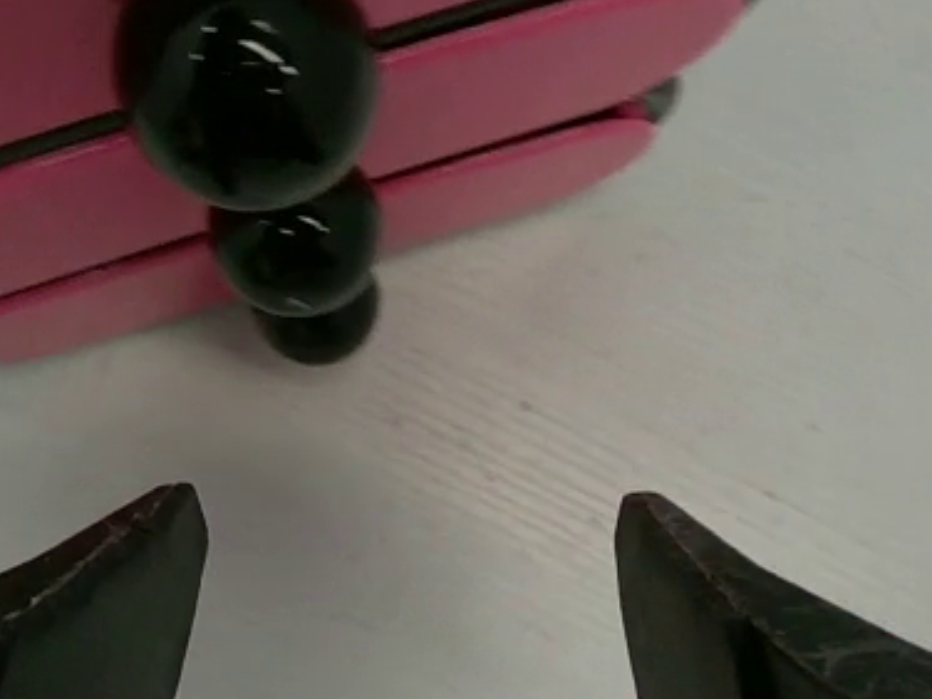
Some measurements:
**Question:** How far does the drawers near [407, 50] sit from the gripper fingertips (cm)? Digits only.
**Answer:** 7.1

